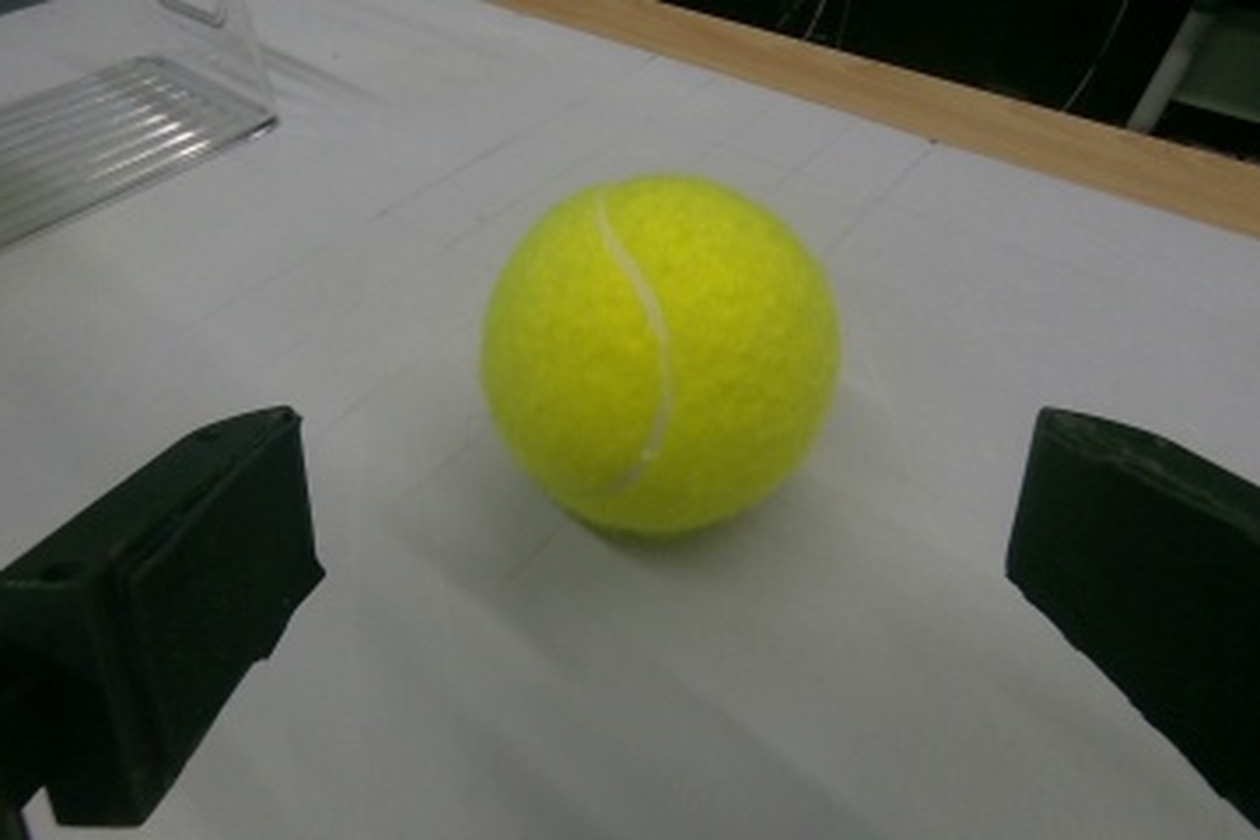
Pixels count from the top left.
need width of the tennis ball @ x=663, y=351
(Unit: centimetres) 6.0 centimetres.
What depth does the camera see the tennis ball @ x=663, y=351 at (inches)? 4.5 inches.
